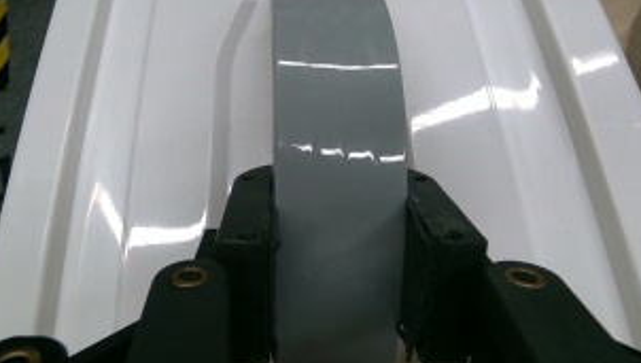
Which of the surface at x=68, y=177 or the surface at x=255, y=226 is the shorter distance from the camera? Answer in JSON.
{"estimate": "surface at x=255, y=226"}

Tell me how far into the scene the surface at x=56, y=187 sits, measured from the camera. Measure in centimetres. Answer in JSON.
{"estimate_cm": 15.0}

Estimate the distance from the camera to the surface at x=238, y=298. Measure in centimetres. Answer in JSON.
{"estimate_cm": 7.9}

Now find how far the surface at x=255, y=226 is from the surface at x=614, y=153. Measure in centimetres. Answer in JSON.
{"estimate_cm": 11.5}

